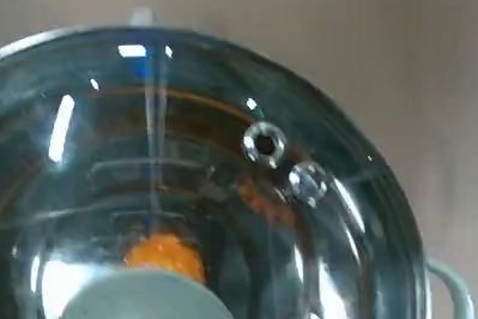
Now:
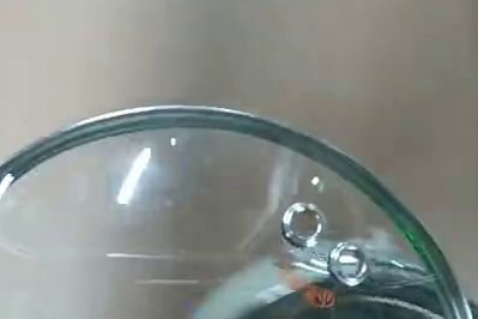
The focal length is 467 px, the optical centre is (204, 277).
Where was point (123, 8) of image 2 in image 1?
out of view
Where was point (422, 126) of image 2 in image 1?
[268, 9]
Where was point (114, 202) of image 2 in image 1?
out of view
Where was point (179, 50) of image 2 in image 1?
out of view
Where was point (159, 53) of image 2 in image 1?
out of view
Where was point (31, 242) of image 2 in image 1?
out of view
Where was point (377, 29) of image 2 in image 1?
out of view
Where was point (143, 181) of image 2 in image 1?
out of view
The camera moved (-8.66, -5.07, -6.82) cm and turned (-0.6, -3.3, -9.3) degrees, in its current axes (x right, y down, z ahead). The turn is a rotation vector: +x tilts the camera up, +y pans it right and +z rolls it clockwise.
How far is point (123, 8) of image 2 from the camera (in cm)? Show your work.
In image 1: out of view, so can't triangulate
Depth by eye ≈ 36.8 cm
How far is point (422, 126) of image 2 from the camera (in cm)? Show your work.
In image 1: (268, 9)
Lens distortion: small
Corrected for the turn = (268, 9) rotated by (0.6, 3.3, 9.3) degrees = (340, 15)
Disparity in y = 15 − 126 = -111 px
Pixels from centre = 15 − 277 = -262 px
Depth = (focal length × move down − pixels from centre × move ahead) ÷ disparity = (467 × (-5.07) − (-262) × (-6.82)) ÷ (-111) = (-2367.69 − 1786.84) ÷ (-111) = -4154.53 ÷ (-111) = 37.4 cm
